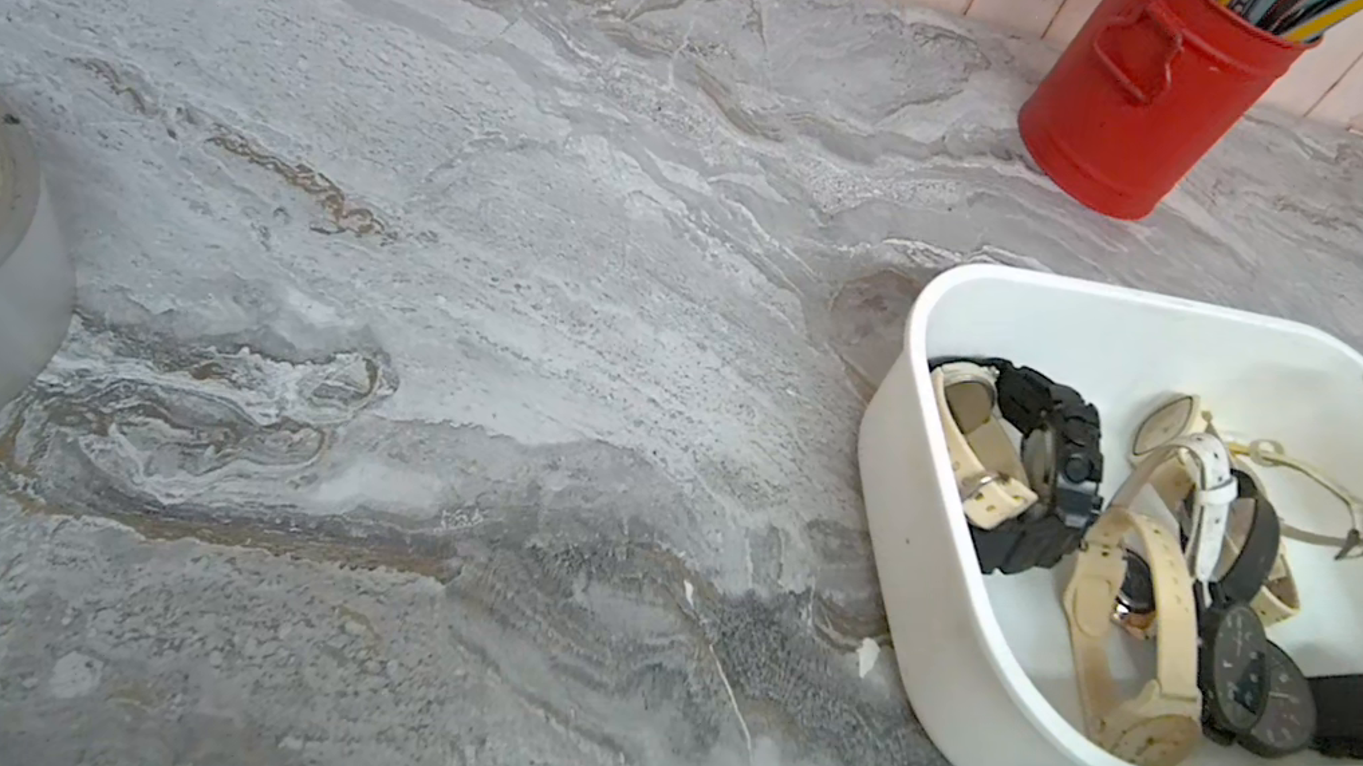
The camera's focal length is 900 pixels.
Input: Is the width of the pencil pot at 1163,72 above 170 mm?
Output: no
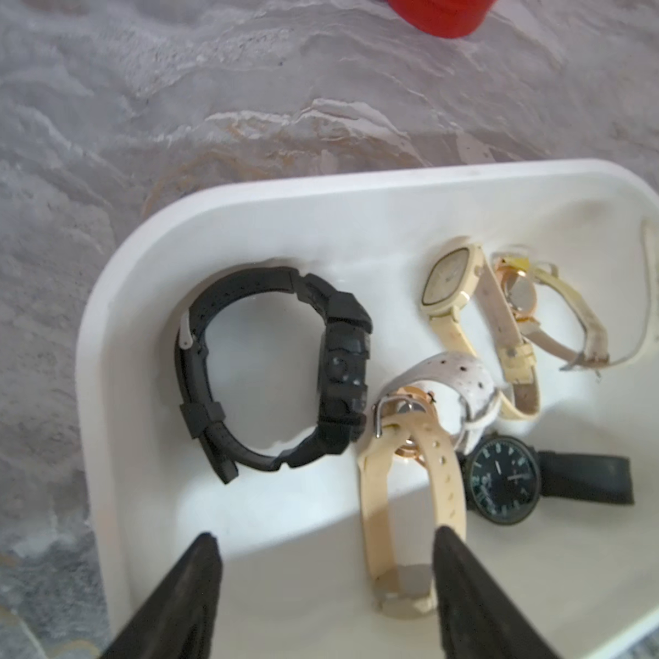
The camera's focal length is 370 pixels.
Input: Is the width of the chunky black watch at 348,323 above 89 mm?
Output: no
